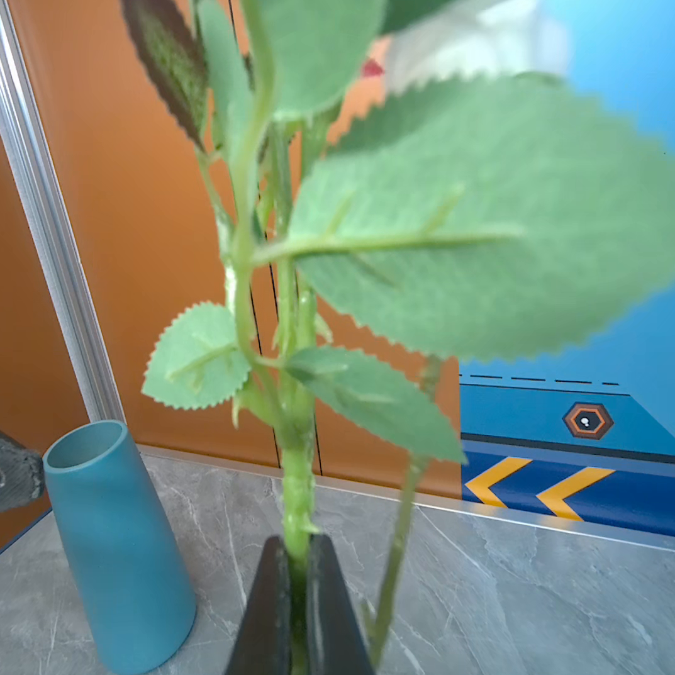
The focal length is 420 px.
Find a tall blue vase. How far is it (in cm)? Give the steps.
Pixel: (119, 540)
Edges: (82, 427), (159, 665)
Apparent size = sqrt((159 - 82)^2 + (665 - 427)^2) = 250 px
Physical size ≈ 22.2 cm
Depth = focal length * physical size / apparent size = 420 * 22.2 / 250 = 37.3 cm
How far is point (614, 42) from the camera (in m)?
0.369
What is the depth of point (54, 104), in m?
0.629
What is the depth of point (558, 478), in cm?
51.1
